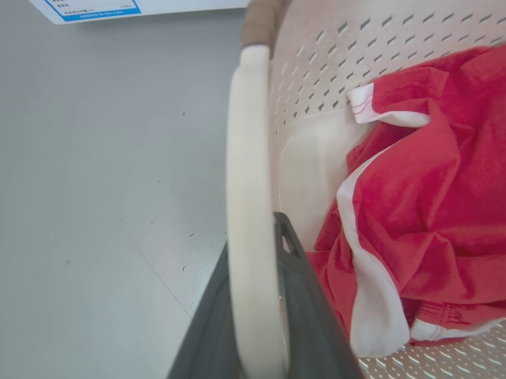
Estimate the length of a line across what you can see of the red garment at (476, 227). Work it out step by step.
Real span ≈ 17.7 cm
Edge pixels: (476, 48), (476, 326)
Span in the image = 326 - 48 = 278 px
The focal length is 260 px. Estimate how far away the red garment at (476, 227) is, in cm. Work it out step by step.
Distance = focal length * real span / span in the image = 260 * 17.7 / 278 = 16.6 cm
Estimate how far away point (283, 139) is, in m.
0.20
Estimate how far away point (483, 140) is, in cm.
16.3
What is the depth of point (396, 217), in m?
0.17
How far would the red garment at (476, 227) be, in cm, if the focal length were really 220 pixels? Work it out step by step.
Distance = focal length * real span / span in the image = 220 * 17.7 / 278 = 14.0 cm
